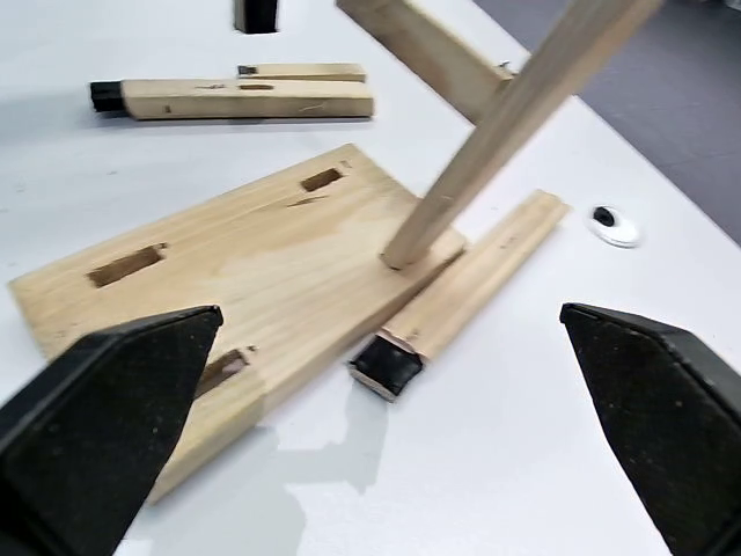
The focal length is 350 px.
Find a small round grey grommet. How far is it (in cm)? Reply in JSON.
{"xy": [608, 222], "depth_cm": 34.7}
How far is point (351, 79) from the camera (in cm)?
39.8
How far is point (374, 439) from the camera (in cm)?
20.0
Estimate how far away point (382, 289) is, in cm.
22.7
